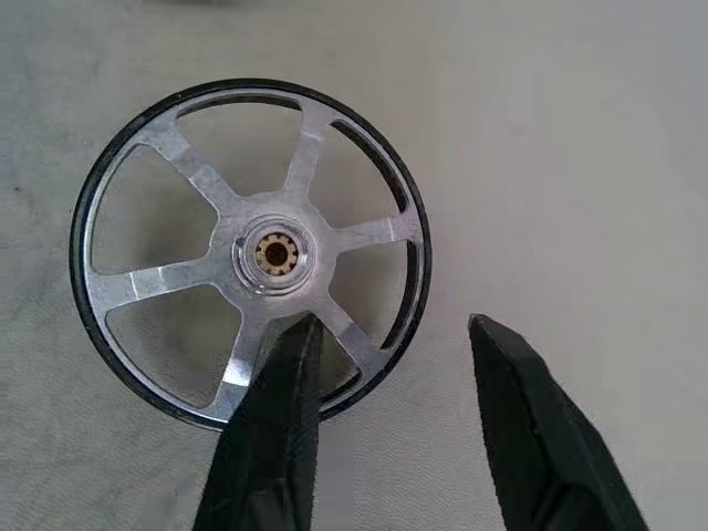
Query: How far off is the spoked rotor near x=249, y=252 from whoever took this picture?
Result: Maybe 9.9 cm.
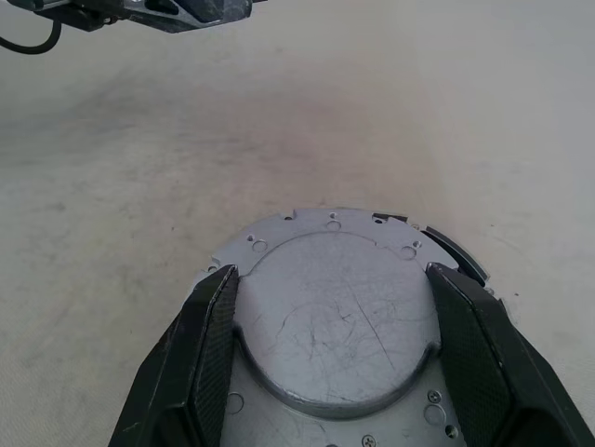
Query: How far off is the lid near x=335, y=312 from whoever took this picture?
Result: Maybe 9.6 cm.
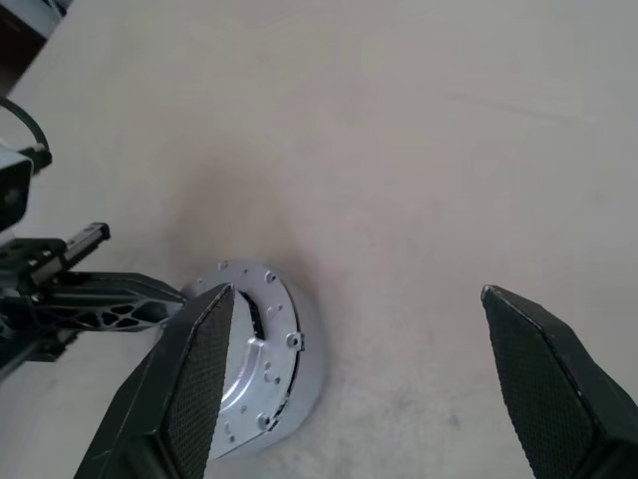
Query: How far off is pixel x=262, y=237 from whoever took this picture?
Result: Maybe 23.0 cm.
